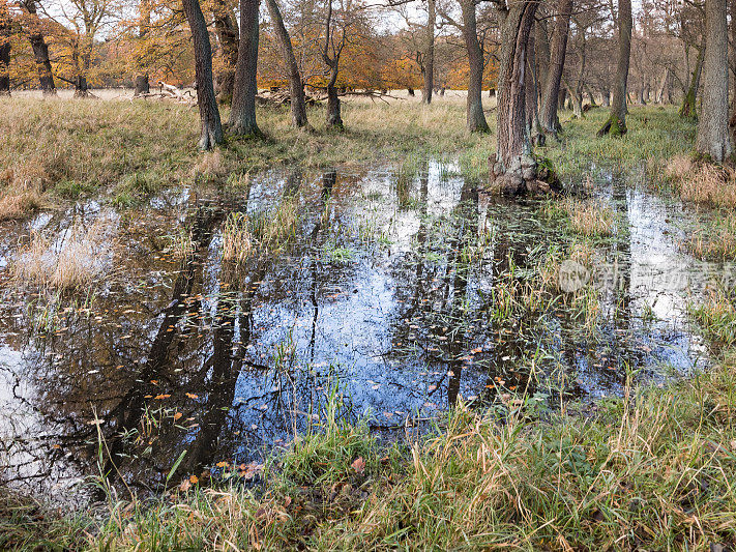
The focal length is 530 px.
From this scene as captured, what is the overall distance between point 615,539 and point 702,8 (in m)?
21.6

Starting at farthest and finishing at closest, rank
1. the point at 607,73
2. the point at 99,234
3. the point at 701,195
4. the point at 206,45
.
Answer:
the point at 607,73 > the point at 206,45 > the point at 701,195 > the point at 99,234

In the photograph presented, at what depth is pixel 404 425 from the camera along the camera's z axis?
3.74m

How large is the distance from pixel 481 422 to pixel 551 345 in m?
2.07

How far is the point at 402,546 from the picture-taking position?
2441mm

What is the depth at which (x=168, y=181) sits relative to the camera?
40.8 ft

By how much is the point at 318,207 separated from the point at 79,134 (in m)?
7.50

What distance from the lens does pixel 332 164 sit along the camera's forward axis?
16578 millimetres

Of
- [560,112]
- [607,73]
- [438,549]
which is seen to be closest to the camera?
[438,549]

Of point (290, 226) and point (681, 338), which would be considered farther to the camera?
point (290, 226)

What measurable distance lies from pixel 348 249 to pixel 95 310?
360cm

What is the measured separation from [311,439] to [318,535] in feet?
2.51

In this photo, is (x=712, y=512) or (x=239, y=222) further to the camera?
(x=239, y=222)

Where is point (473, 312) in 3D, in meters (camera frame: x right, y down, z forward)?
(1.16, 0.40, 5.79)

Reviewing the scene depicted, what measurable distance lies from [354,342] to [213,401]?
4.86 feet

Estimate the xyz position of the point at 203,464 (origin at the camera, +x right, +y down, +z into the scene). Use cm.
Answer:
(-103, 118, 335)

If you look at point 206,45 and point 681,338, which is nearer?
point 681,338

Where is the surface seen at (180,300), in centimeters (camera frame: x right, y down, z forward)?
(-213, 28, 607)

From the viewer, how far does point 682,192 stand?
11.1m

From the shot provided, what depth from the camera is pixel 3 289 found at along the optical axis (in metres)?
6.16

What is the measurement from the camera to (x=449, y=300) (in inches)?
243

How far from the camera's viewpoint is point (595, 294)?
5812mm

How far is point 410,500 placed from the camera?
272 centimetres
